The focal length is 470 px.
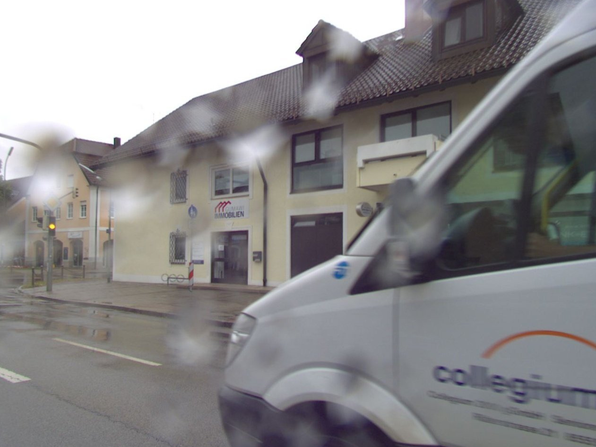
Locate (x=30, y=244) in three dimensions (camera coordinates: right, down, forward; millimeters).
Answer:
(-29113, 2155, 48591)

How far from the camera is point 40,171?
4841 cm

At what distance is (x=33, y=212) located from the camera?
4909 cm

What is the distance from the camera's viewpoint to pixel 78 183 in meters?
44.7

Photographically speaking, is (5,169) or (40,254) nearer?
(5,169)

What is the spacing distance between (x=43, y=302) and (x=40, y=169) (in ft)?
129

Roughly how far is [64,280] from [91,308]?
523 inches

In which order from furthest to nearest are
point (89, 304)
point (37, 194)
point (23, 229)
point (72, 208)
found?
point (23, 229), point (37, 194), point (72, 208), point (89, 304)

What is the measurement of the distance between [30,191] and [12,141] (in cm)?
3632

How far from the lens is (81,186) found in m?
44.4

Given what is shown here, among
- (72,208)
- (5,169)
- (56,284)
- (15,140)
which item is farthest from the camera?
(72,208)

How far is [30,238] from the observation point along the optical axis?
160 ft

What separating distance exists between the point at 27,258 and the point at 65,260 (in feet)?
24.8

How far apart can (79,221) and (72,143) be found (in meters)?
9.26

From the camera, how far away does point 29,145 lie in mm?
18244

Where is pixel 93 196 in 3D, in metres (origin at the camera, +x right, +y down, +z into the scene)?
(-19.33, -2.57, 43.28)

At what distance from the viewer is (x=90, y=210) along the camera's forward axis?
43315 mm

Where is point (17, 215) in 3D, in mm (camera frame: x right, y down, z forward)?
(-33690, -1002, 53552)

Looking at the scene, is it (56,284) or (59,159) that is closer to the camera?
(56,284)

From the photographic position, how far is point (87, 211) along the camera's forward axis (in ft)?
143

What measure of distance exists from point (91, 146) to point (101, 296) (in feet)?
125

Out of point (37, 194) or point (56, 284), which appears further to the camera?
point (37, 194)

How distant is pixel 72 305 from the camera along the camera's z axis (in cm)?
1409
